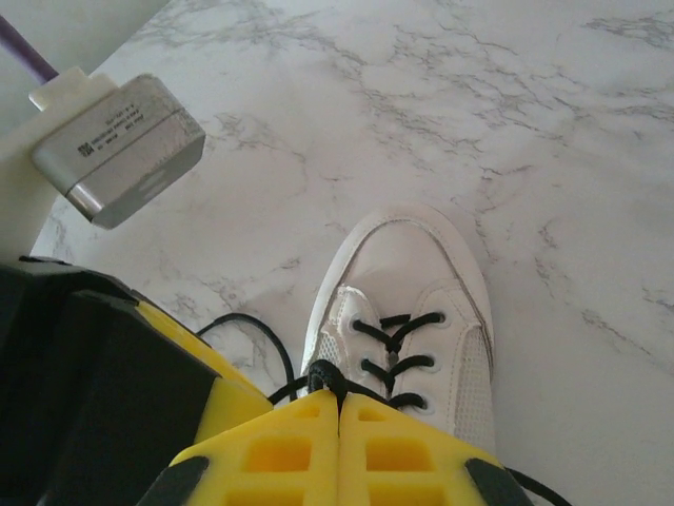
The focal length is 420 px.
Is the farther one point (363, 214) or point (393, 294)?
point (363, 214)

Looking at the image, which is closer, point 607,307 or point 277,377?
point 607,307

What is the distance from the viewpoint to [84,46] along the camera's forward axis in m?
0.592

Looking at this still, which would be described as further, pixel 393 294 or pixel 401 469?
pixel 393 294

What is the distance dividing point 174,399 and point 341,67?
32.9cm

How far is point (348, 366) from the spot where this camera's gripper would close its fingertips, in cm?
7.2

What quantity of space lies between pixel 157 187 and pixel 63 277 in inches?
1.46

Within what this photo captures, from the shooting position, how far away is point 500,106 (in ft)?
0.927

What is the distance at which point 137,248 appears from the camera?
1.077ft

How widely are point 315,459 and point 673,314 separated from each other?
0.644 feet

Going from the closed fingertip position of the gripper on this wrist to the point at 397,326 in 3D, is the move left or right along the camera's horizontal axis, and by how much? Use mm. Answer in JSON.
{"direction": "right", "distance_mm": 24}

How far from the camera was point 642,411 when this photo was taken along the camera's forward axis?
17.0 centimetres

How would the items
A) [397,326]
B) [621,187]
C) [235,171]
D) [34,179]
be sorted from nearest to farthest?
[34,179]
[397,326]
[621,187]
[235,171]

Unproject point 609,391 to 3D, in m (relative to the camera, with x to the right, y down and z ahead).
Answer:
(0.118, 0.058, 0.178)

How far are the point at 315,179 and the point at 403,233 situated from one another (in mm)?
134

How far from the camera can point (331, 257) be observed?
0.262 meters

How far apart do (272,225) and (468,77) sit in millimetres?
183

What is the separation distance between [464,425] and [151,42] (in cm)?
59.2

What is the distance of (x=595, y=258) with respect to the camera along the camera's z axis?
0.209 metres

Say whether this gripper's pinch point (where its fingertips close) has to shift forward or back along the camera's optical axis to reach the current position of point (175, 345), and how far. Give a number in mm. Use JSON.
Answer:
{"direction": "forward", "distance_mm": 25}

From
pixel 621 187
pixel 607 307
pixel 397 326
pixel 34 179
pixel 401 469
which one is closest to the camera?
pixel 401 469

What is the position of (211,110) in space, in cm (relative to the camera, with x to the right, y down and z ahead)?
(-12.2, -14.2, 40.0)

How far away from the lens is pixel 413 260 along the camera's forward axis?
17.9cm

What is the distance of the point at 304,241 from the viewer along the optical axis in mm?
276

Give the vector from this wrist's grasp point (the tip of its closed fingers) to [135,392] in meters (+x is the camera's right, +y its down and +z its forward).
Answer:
(-0.055, 0.001, 0.019)

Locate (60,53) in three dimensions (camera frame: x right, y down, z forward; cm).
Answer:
(-38.6, -28.3, 57.3)

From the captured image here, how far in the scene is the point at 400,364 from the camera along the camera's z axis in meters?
0.148
